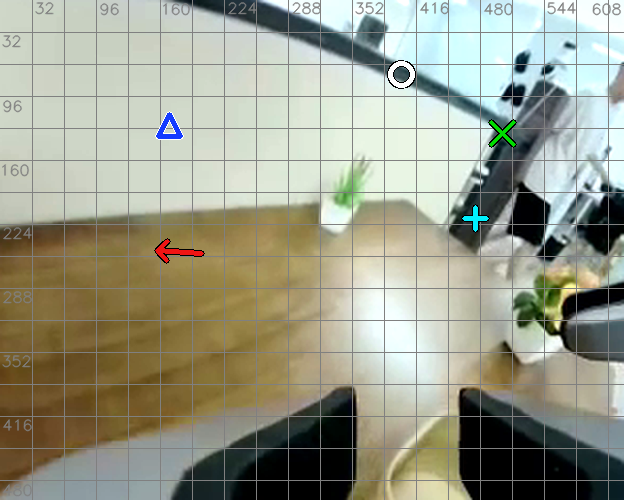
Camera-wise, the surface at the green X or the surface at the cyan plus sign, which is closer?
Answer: the surface at the green X
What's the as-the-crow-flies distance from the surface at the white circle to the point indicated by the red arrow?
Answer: 47.2 centimetres
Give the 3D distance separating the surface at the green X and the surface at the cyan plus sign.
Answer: 46.8 centimetres
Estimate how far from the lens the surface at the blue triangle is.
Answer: 37.1 centimetres
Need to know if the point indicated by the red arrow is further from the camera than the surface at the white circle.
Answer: no
